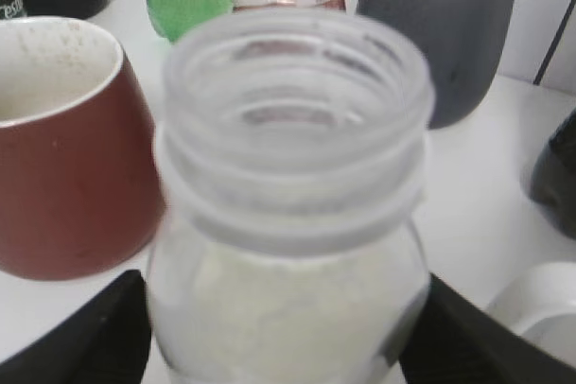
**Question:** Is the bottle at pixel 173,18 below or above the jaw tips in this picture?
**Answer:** above

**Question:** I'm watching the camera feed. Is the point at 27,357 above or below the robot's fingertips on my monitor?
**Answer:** below

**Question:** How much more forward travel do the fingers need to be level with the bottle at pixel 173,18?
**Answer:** 0.257 metres

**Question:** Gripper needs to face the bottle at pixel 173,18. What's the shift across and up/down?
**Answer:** 0.066 metres left, 0.060 metres up

